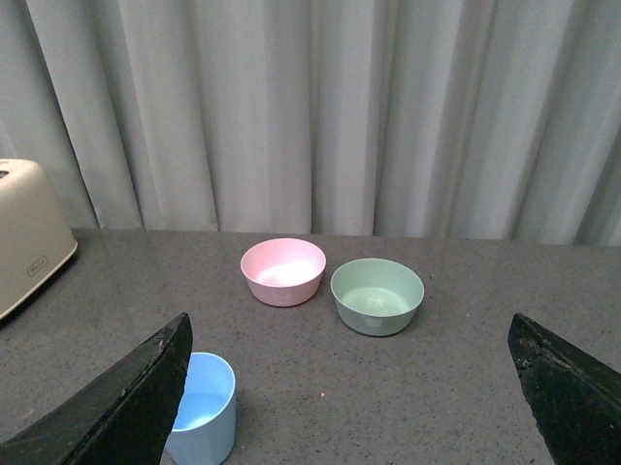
<question>what's the real distance the point at column 430, row 121 to the point at column 398, row 427</question>
<answer>44.7 cm</answer>
<question>Is the point at column 398, row 427 nearer than 30 cm to the camera or not?</question>
<answer>no</answer>
<question>How far does the camera sit from the point at column 70, row 347?</question>
<answer>47.0 cm</answer>
